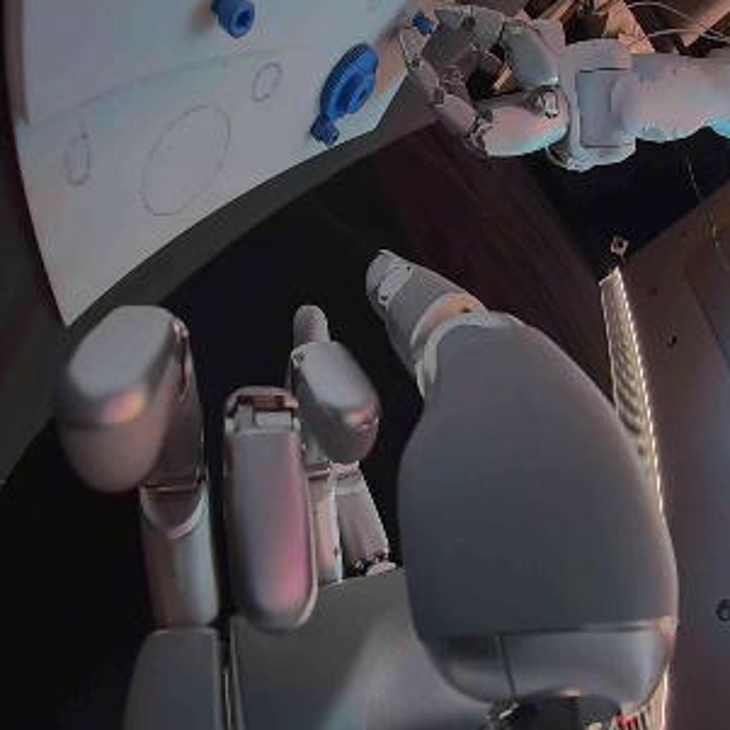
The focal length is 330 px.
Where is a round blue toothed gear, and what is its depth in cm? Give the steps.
Location: (350, 81)
Edges: (321, 141), (369, 46)
Apparent span = sqrt((369 - 321)^2 + (141 - 46)^2) = 106 px
Real span: about 7.8 cm
Distance from the camera = focal length * real span / apparent span = 330 * 7.8 / 106 = 24.3 cm
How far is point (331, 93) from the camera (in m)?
0.218
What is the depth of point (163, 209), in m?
0.159
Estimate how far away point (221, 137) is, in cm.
16.3
